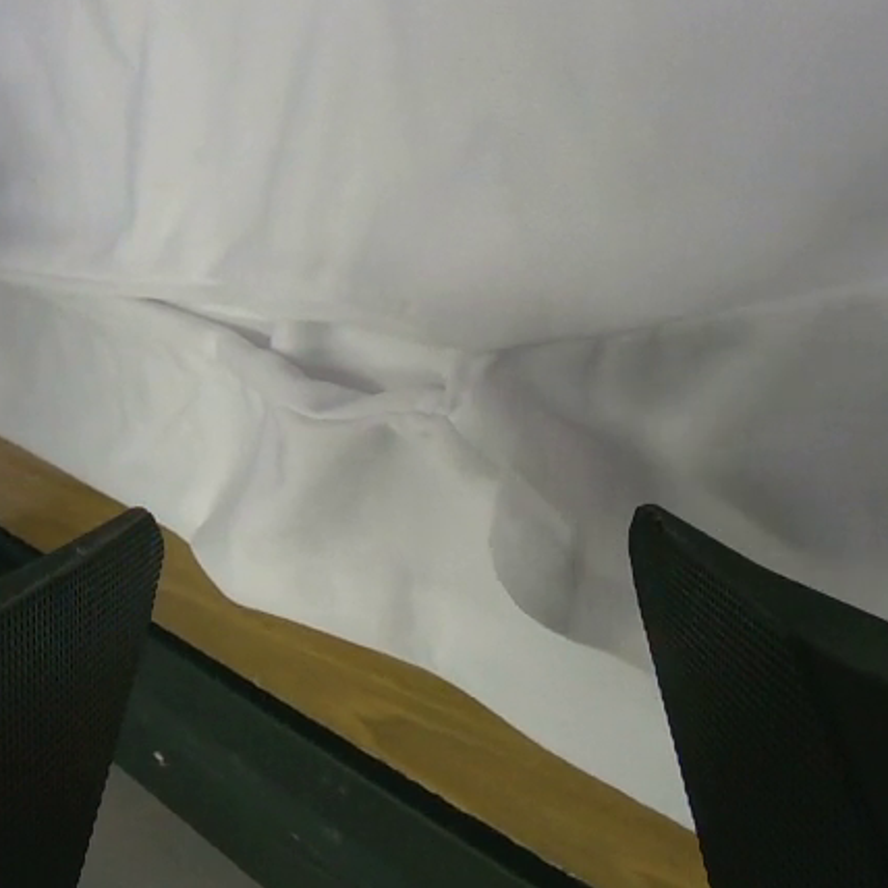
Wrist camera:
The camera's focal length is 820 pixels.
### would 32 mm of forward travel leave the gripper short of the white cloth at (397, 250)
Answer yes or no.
yes

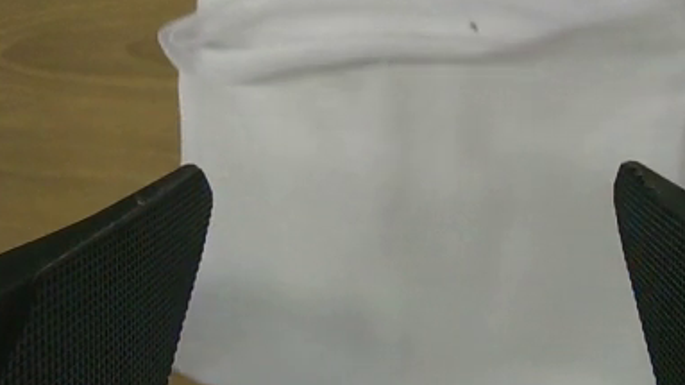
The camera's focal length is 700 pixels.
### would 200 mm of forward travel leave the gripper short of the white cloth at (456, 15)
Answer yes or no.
no

